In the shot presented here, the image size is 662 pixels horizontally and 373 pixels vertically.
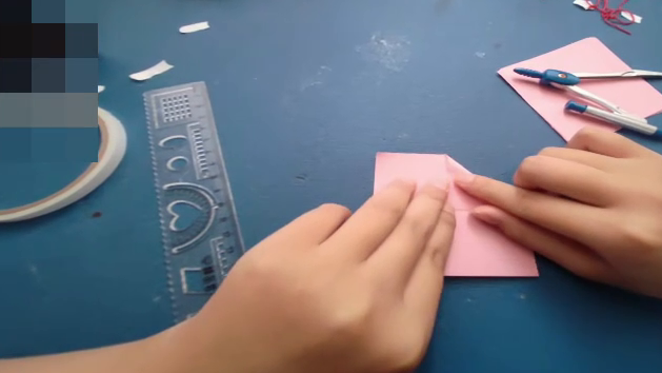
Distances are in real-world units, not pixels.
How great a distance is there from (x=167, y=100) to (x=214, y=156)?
0.191 feet

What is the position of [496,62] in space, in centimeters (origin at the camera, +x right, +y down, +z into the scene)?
(10.6, -10.5, 18.1)

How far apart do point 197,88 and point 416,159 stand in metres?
0.15

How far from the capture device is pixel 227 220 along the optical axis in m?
0.19

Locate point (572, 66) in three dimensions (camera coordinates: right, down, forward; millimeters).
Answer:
(150, -97, 165)

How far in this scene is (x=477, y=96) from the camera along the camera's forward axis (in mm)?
180

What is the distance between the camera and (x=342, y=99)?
0.20m

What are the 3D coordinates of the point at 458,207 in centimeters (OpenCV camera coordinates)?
(6.7, 1.5, 16.9)

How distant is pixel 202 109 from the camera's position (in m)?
0.21

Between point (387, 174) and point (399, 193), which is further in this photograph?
point (387, 174)

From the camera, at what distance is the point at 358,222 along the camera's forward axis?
0.428 feet

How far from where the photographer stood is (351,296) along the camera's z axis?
0.11 m

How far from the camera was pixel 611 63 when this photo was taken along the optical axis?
164 mm

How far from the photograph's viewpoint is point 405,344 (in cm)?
10.6

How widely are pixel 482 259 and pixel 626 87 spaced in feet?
0.55

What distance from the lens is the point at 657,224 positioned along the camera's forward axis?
0.10 metres

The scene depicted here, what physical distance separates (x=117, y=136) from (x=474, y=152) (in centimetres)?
19.6

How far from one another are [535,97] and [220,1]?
23.7 cm

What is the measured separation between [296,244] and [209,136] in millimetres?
117
